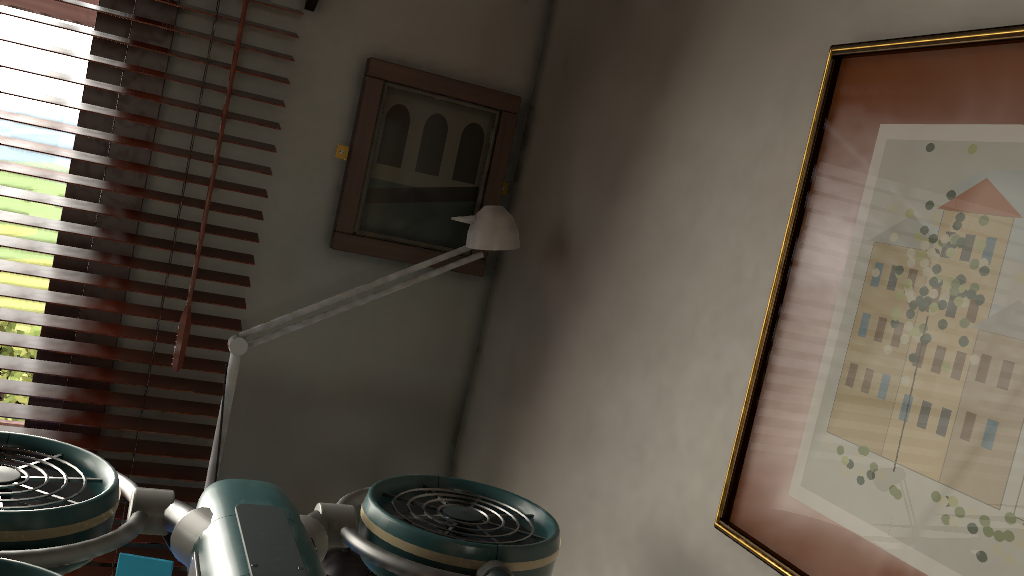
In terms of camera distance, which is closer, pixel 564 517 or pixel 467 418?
pixel 564 517

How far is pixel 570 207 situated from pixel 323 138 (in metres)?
0.493

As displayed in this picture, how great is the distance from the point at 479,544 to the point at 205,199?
3.237 ft

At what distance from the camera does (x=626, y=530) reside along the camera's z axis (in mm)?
1342

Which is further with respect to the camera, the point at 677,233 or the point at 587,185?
the point at 587,185

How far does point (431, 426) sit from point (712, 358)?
891mm

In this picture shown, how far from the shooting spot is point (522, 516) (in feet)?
3.936

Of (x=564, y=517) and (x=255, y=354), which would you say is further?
(x=255, y=354)

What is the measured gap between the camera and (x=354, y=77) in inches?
71.60

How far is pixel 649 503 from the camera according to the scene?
130.0cm

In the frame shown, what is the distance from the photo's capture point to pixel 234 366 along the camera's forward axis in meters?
1.633

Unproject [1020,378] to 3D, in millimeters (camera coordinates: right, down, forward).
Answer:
(418, 74, 798)

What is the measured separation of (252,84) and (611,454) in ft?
3.060

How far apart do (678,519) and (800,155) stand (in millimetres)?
477

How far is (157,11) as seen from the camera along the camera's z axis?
167.5 centimetres

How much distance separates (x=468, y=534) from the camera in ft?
3.577

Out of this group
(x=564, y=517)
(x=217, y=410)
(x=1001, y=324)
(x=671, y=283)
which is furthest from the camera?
(x=217, y=410)

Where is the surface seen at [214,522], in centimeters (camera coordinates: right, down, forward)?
(-29.4, 23.1, 95.6)

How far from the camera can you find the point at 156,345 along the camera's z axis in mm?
1770

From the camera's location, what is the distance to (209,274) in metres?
1.720

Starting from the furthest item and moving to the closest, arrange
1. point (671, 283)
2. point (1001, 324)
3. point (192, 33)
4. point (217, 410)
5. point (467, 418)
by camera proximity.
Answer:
point (467, 418), point (217, 410), point (192, 33), point (671, 283), point (1001, 324)

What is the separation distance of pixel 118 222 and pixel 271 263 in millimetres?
275

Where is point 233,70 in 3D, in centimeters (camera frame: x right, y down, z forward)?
(-46.8, -36.6, 162.9)
